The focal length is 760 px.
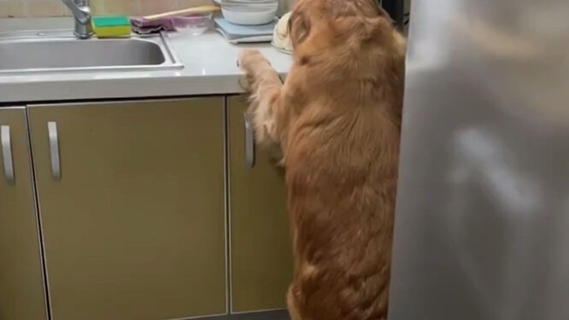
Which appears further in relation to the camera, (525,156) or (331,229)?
(331,229)

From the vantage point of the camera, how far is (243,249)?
2.08m

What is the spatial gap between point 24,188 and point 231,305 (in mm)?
658

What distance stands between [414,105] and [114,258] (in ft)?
3.51

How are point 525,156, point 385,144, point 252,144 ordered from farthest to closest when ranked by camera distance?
point 252,144
point 385,144
point 525,156

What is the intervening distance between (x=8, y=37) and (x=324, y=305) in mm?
1228

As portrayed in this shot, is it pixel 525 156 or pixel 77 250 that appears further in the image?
pixel 77 250

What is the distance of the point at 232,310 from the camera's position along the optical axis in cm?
215

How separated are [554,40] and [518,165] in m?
0.17

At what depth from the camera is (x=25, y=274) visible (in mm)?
1917

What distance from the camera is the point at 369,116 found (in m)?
1.66

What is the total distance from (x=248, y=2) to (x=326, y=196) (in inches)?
35.4

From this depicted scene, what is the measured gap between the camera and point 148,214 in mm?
1979

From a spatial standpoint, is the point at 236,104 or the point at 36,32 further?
the point at 36,32

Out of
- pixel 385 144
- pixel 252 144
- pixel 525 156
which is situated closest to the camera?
pixel 525 156

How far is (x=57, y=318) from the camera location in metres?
2.01

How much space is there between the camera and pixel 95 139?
1860mm

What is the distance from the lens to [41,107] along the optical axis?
70.6 inches

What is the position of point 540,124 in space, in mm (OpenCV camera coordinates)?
(310, -44, 920)

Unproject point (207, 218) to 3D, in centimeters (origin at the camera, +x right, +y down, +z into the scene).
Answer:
(-21, 16, 202)

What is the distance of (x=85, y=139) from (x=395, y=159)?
757 millimetres

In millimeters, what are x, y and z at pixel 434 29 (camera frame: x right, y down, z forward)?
(226, -197, 1143)

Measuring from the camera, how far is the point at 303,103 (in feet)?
5.68
